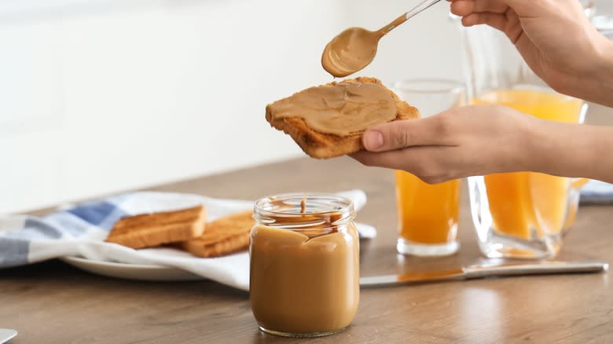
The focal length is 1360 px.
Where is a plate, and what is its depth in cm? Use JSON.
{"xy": [130, 271], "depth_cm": 110.3}
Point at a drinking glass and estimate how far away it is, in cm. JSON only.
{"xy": [420, 195], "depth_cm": 119.1}
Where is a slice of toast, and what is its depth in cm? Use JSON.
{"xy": [329, 140], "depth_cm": 100.0}
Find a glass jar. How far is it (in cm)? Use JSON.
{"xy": [304, 264], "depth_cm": 97.6}
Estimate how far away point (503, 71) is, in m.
1.192
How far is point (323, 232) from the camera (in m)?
0.991
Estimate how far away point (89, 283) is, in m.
1.122
